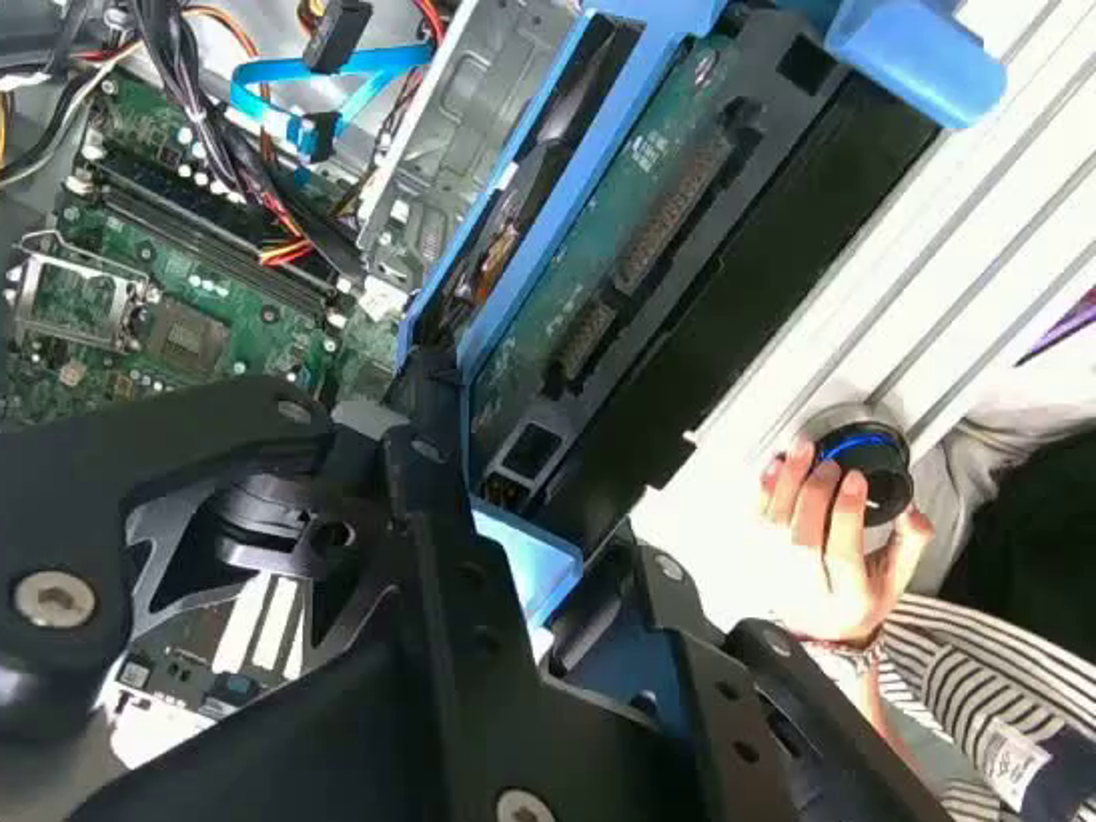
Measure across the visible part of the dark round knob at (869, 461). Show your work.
Physical size ≈ 6.1 cm
Opposite edges: (841, 427), (906, 506)
Apparent size = √((906 − 841)² + (506 − 427)²) = 102 px
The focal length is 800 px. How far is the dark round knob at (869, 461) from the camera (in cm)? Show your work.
Depth = focal length × physical size ÷ apparent size = 800 × 6.1 ÷ 102 = 47.8 cm
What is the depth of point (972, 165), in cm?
42.6
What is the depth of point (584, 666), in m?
0.12
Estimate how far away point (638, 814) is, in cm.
7.7
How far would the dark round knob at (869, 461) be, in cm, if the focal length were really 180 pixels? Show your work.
Depth = focal length × physical size ÷ apparent size = 180 × 6.1 ÷ 102 = 10.8 cm
